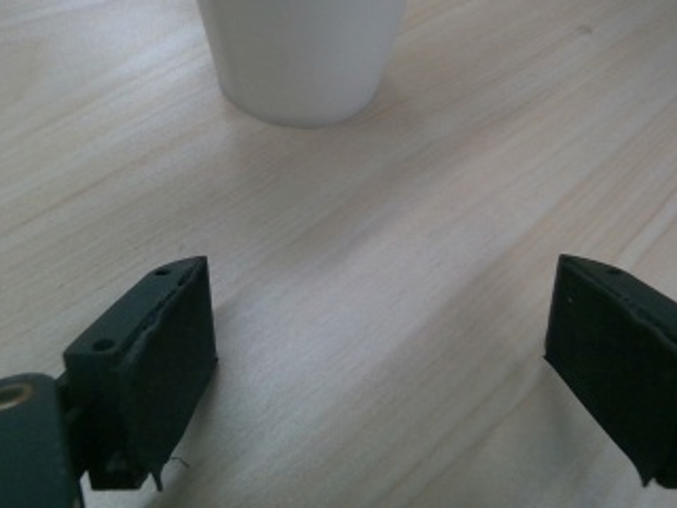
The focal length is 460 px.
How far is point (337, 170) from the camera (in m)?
0.143
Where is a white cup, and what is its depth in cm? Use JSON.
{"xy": [301, 49], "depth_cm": 12.2}
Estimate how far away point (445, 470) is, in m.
0.103
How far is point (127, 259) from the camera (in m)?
0.122
